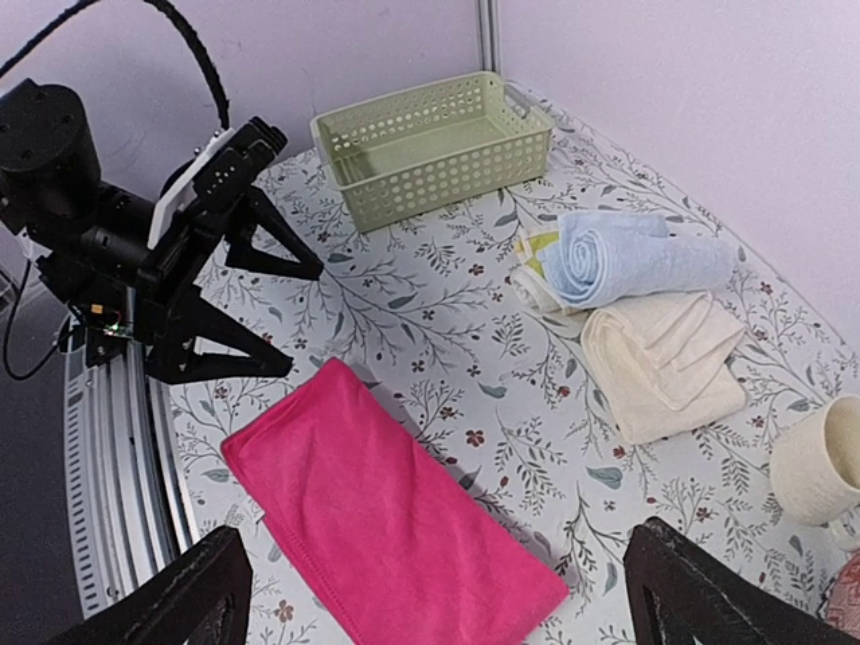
Should the camera pan right to bring the cream mug at (816, 456) to the centre of the shot?
Yes
If the camera had to dodge the cream-white towel at (659, 348), which way should it dodge, right or left?
Left
Within the frame, could more equal-width items be lined up side by side to the right of the light blue towel at (601, 262) than to its left?
No
Should someone behind the camera, looking the same way, grab the cream mug at (816, 456) with their left or right hand to avoid reaching across their body?
Right
